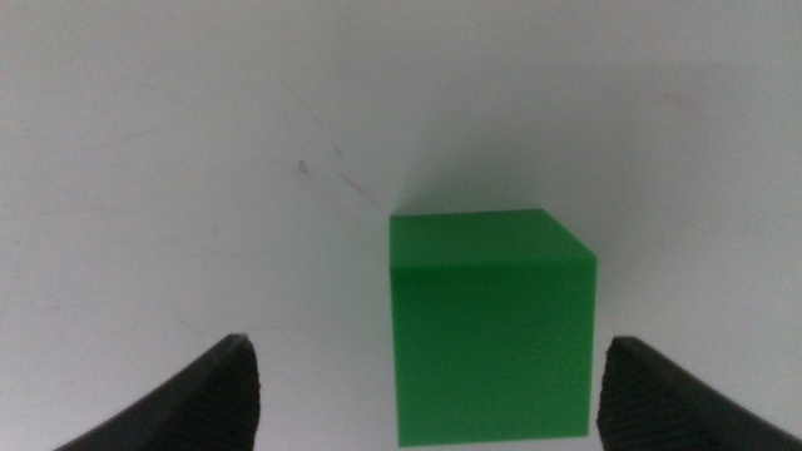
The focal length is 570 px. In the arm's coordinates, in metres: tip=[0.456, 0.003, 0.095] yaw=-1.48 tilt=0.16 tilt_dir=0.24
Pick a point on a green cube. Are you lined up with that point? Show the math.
Green cube: pixel (474, 293)
Where the gripper would land: (430, 329)
Error right in the image: about 0.011 m
Error up in the image: about 0.010 m
Image right, in the arm's axes = (cos(yaw), sin(yaw)) = (cos(-1.48), sin(-1.48)) = (0.091, -0.996)
Image up, in the arm's axes = (-sin(yaw), cos(yaw)) = (0.996, 0.091)
Move = error right * image right + error up * image up = 0.011 * (0.091, -0.996) + 0.010 * (0.996, 0.091) = (0.011, -0.010) m
Goal = tip + move = (0.456, 0.003) + (0.011, -0.010) = (0.467, -0.007) m
Length of the move = sqrt(0.011^2 + (-0.010)^2) = 0.015 m
Lined up (within 0.02 m)? 0.015 < 0.02, so yes
